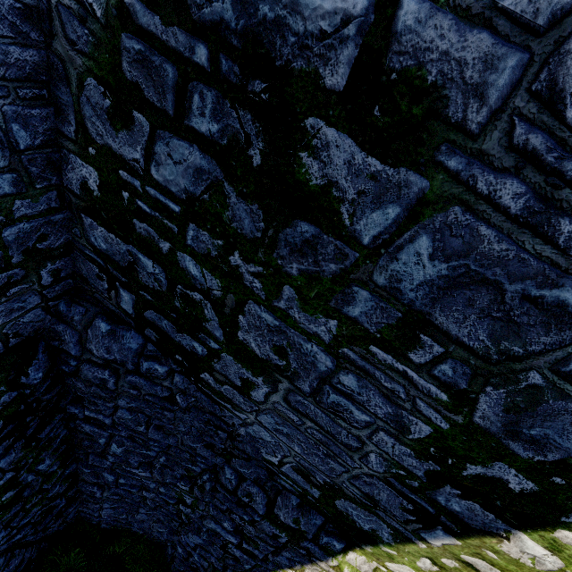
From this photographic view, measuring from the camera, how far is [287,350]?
2.98 metres

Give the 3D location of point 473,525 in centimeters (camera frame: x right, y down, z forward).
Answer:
(202, 259, 309)

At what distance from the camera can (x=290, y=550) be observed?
5145 mm

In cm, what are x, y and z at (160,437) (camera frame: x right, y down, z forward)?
(-225, 272, 513)

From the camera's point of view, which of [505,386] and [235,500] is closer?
[505,386]

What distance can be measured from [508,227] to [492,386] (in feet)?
4.10

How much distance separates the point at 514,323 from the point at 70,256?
495cm

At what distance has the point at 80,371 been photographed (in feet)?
14.9

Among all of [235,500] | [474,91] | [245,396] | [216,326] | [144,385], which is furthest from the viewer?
[235,500]

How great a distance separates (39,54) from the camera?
2393 millimetres

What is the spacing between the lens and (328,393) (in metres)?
3.04

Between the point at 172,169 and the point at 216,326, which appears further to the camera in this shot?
the point at 216,326

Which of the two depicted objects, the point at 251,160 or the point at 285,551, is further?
the point at 285,551

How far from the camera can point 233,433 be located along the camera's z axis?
458 centimetres

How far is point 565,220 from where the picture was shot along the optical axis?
1.49m

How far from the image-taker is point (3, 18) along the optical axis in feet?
6.88

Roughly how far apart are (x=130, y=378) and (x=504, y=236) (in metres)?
4.87

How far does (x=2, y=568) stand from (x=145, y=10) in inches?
375

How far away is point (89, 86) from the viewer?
94.2 inches

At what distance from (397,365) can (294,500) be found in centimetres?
375

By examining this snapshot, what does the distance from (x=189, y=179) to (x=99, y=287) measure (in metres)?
2.66

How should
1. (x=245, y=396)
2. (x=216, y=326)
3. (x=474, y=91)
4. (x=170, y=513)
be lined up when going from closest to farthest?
(x=474, y=91)
(x=216, y=326)
(x=245, y=396)
(x=170, y=513)

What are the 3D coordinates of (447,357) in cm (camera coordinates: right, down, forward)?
(124, 55, 220)
